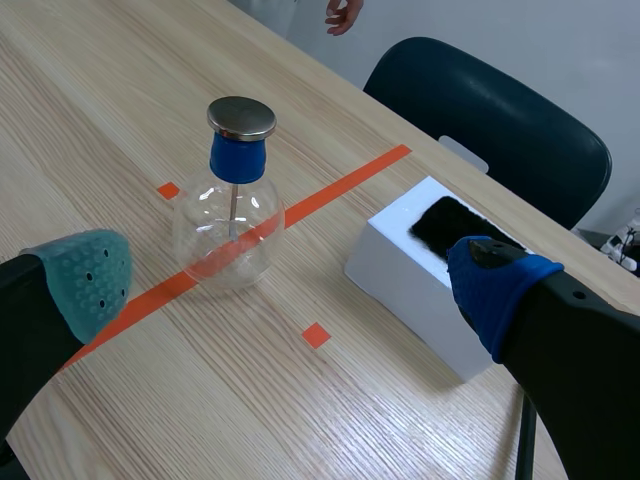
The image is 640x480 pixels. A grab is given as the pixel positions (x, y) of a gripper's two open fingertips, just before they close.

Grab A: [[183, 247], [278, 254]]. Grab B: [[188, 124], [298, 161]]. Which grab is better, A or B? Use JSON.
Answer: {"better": "B", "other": "slips"}

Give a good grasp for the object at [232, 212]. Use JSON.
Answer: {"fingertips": [[188, 155], [284, 168]]}

